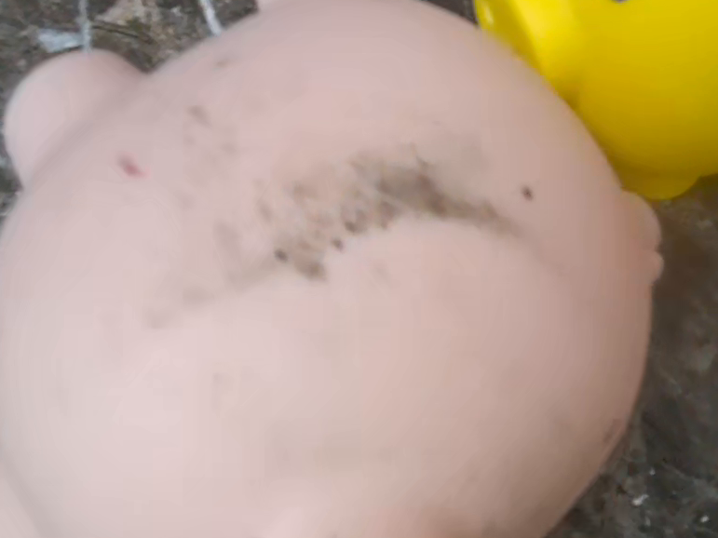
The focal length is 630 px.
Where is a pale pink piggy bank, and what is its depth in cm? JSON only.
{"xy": [323, 267], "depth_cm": 8.3}
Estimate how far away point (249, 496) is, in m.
0.082
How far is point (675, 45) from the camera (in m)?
0.121
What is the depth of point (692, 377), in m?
0.173
